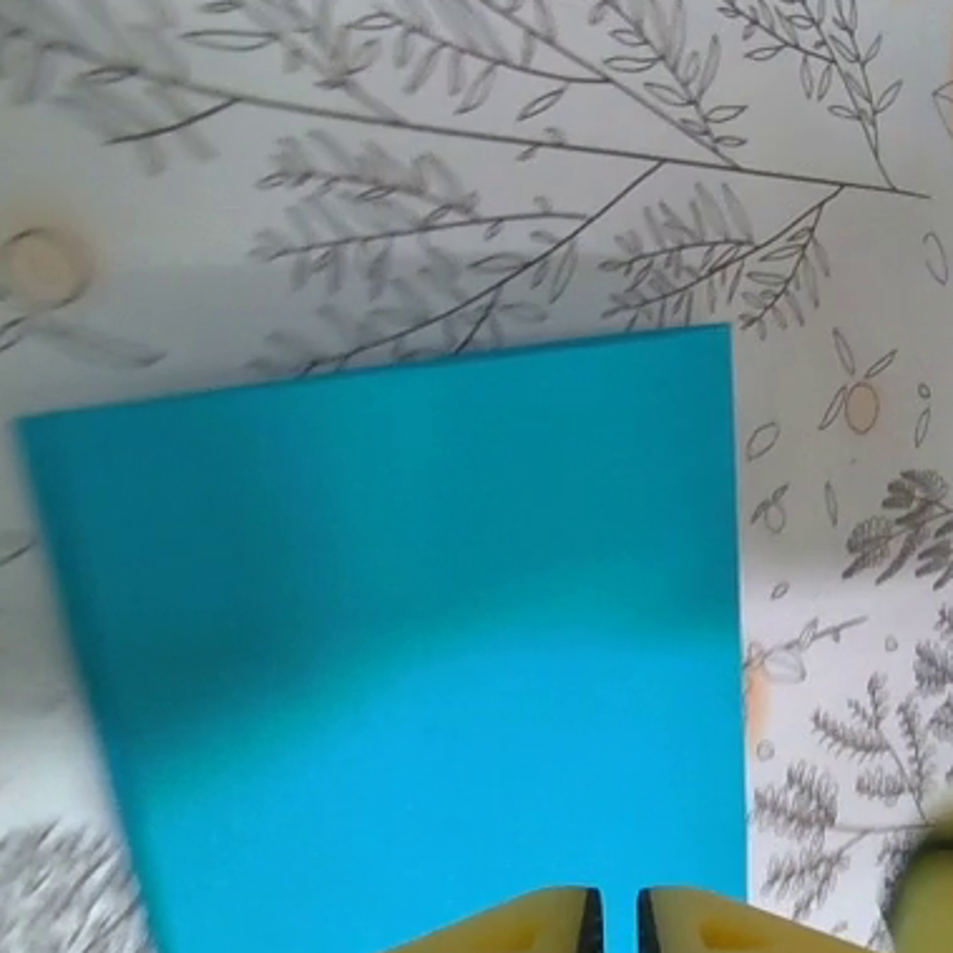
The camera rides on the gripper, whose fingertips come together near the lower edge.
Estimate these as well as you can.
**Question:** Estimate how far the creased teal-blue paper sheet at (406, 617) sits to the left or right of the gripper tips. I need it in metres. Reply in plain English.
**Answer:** Seen from the wrist camera, the creased teal-blue paper sheet at (406, 617) is offset from the fingertips by 0.026 metres left.

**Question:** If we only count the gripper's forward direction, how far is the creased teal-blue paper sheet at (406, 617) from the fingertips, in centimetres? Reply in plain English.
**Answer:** The approach-axis offset between the TCP and the creased teal-blue paper sheet at (406, 617) is 3.8 centimetres.

